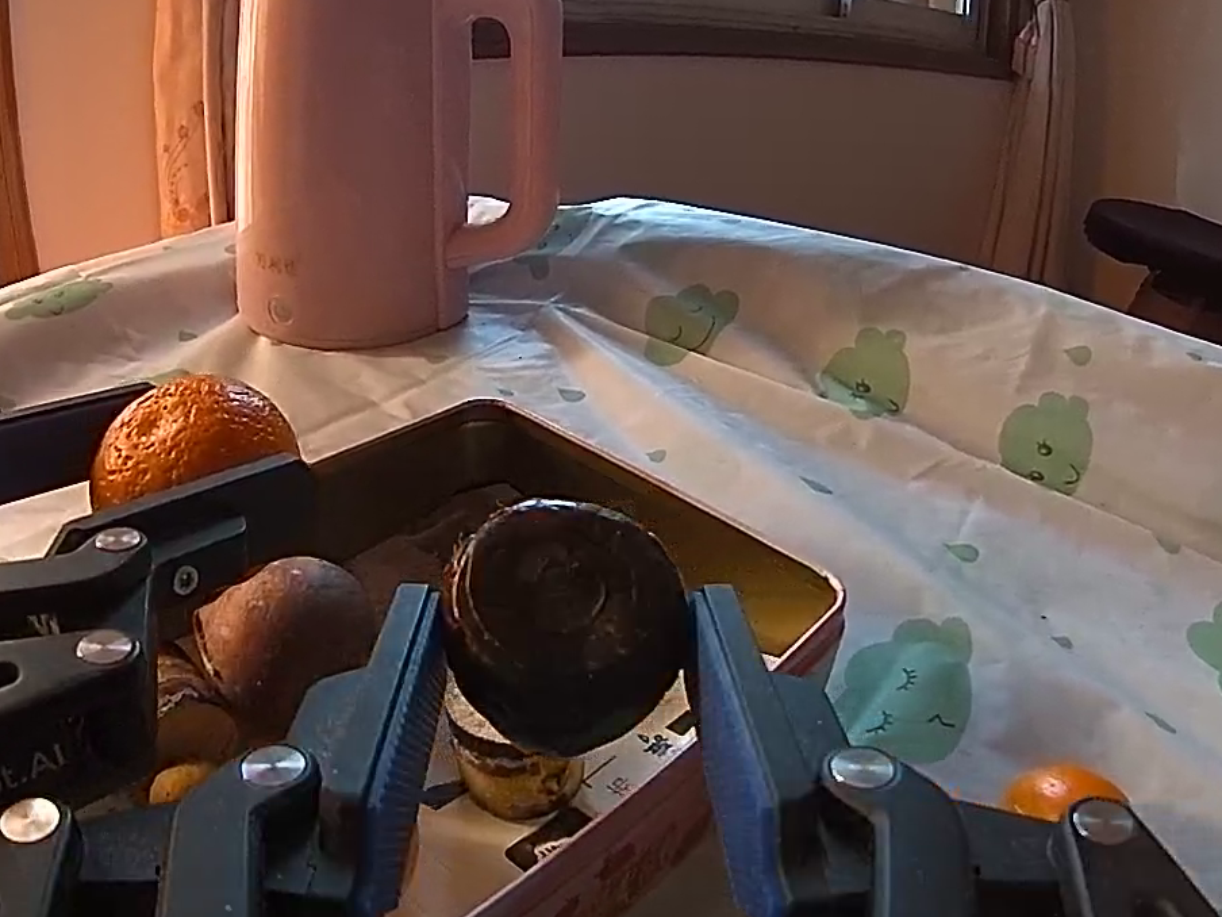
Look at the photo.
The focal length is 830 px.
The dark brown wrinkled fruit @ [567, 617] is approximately 35 millimetres in width.
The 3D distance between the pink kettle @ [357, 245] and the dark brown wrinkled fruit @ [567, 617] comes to 344 millimetres.
